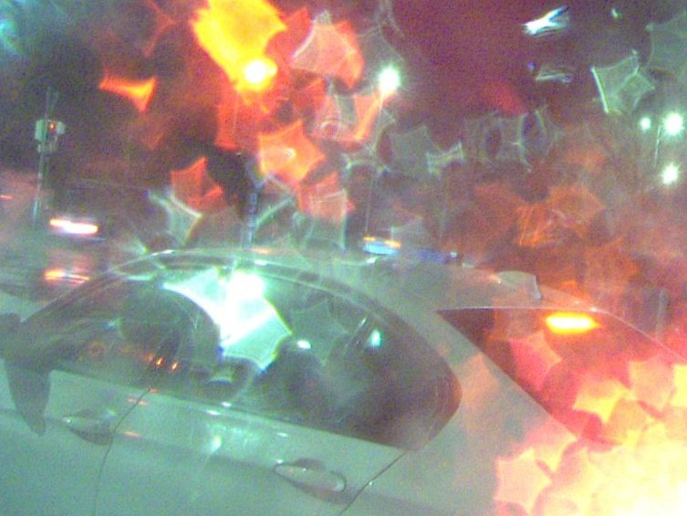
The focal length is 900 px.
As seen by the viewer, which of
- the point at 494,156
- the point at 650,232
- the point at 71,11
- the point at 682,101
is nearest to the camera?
the point at 650,232

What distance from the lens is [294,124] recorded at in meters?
12.9

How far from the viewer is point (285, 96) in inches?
504

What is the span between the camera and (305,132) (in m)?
12.9

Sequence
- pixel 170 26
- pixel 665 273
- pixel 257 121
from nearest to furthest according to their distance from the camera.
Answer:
pixel 257 121 → pixel 665 273 → pixel 170 26

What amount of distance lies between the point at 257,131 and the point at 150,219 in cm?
1237

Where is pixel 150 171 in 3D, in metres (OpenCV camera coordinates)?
(-10.41, -4.68, 54.51)

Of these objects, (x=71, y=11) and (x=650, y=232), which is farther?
(x=71, y=11)

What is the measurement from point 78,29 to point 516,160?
38645mm

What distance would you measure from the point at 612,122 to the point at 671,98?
2.85m

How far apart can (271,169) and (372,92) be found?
6413cm

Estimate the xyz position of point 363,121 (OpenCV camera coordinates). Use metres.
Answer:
(1.86, -10.92, 76.14)

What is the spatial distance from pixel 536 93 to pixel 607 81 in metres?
9.00

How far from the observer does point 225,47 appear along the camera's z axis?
221ft

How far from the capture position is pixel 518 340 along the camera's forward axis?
2773 millimetres

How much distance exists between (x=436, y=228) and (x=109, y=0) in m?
28.5

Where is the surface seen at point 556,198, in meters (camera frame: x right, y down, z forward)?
(16.31, -4.41, 67.58)

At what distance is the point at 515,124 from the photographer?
91.4 feet

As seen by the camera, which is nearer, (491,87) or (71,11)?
(491,87)

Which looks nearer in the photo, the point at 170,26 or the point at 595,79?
the point at 595,79

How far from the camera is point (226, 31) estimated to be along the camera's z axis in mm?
66514

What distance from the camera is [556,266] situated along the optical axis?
54.6 feet

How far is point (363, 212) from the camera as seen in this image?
68360mm
